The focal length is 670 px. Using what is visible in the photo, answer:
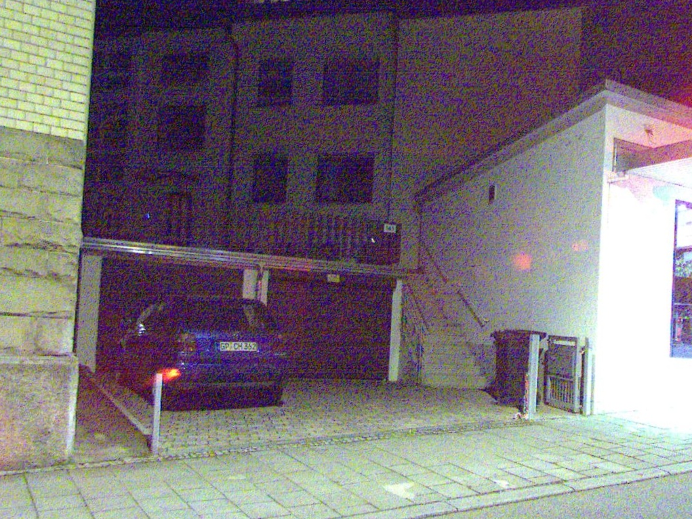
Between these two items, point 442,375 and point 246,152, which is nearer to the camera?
point 442,375

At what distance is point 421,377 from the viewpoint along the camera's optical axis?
11.9 metres

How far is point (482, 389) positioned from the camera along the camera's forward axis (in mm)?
10591

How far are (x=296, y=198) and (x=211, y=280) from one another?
6690mm

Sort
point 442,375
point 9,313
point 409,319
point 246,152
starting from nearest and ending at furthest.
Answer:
point 9,313
point 442,375
point 409,319
point 246,152

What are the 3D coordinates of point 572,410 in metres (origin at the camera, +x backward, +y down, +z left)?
(-8.57, 1.92, -2.99)

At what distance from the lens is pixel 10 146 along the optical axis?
5541 millimetres

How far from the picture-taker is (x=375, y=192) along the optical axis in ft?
60.3

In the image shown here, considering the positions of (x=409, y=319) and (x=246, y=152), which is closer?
(x=409, y=319)

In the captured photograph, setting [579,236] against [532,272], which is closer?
[579,236]

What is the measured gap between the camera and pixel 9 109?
5.64m

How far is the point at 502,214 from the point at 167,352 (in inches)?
257

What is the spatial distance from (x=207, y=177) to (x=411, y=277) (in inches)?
279

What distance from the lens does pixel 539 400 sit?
9.57 meters

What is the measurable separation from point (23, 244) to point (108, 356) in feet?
22.8

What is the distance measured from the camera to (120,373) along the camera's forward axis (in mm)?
10293

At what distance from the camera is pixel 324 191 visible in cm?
2018

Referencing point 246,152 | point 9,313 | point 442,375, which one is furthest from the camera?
point 246,152

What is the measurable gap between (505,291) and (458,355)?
6.04ft

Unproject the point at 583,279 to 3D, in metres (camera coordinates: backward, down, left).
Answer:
(-8.98, 0.26, -3.26)

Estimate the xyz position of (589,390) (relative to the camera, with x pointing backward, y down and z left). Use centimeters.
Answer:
(-865, 167, -325)

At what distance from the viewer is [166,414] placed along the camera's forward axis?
7629mm

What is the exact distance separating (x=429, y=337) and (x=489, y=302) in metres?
1.61
